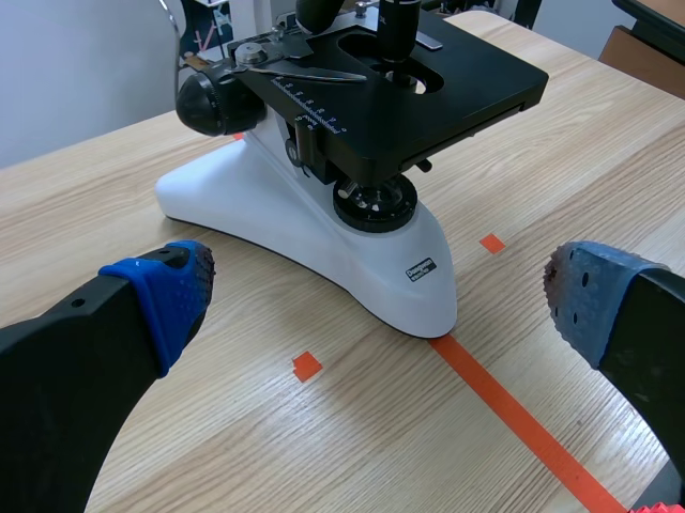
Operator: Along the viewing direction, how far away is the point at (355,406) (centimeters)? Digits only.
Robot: 30.8
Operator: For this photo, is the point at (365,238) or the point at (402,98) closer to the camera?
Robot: point at (402,98)
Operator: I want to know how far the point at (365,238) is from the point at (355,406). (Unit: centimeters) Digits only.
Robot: 12.5
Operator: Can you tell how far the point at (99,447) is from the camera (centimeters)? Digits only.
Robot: 7.7
